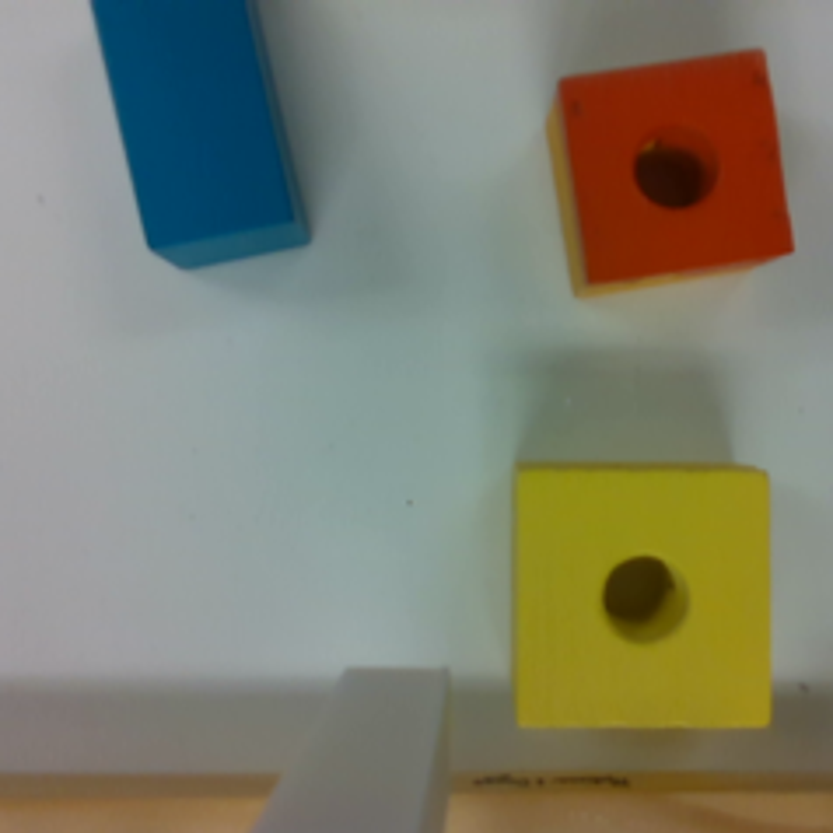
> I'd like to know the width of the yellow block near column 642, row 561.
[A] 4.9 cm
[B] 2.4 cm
[A]
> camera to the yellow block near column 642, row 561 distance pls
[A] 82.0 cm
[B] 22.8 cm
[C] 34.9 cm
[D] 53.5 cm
[B]
